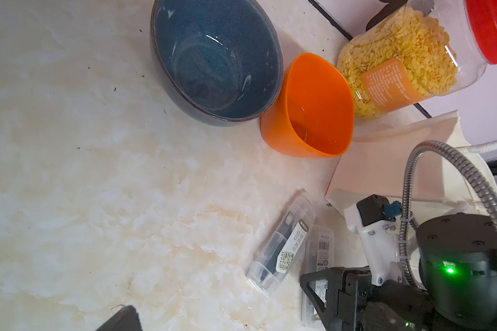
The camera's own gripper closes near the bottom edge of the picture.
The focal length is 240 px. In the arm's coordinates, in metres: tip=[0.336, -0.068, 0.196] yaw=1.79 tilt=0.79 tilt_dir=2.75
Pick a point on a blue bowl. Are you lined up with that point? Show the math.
Blue bowl: at (215, 48)
Going straight down, the gripper lands at: (165, 263)
Error right in the image ≈ 0.044 m
Error up in the image ≈ 0.233 m
Image right, in the arm's axes = (cos(yaw), sin(yaw)) = (cos(1.79), sin(1.79)) = (-0.217, 0.976)
Image up, in the arm's axes = (-sin(yaw), cos(yaw)) = (-0.976, -0.217)
Move = error right × image right + error up × image up = 0.044 × (-0.217, 0.976) + 0.233 × (-0.976, -0.217) = (-0.237, -0.008) m
New position = tip + move = (0.336, -0.068) + (-0.237, -0.008) = (0.099, -0.076) m
Length of the move = √((-0.237)² + (-0.008)²) = 0.237 m
Lined up (within 0.02 m)? 0.237 ≥ 0.02, so no
